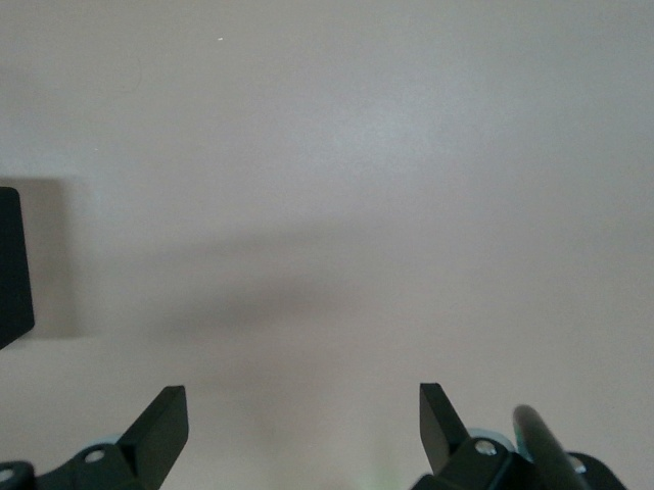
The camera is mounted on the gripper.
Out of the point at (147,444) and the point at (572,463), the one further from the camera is the point at (147,444).
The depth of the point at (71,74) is 559 mm.
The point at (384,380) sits 637 mm from the camera.
